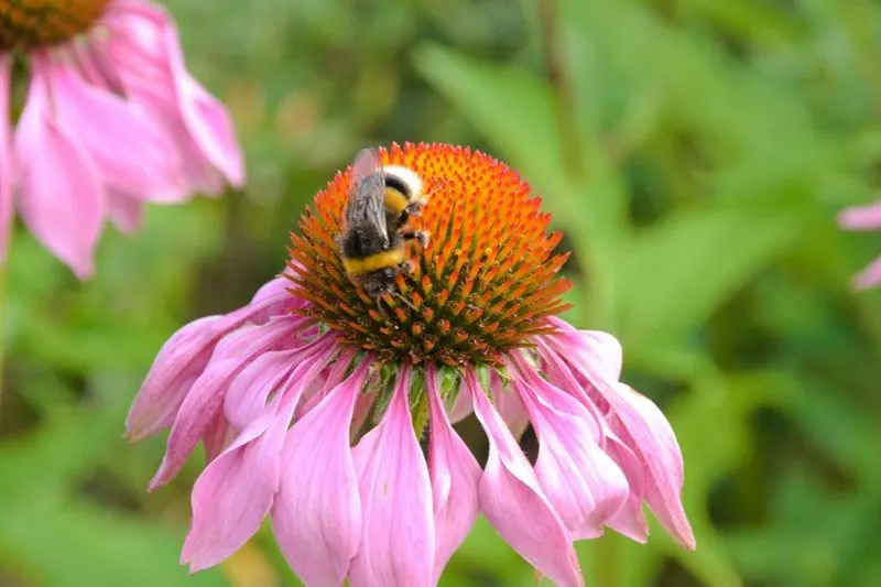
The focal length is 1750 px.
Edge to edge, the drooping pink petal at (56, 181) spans twelve millimetres.
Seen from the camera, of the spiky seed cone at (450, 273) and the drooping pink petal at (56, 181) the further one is the drooping pink petal.
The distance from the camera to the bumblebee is one hundred ninety-six millimetres.
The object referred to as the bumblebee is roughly sixteen millimetres long.
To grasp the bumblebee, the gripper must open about ten millimetres.
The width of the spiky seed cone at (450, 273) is thirty-three millimetres.
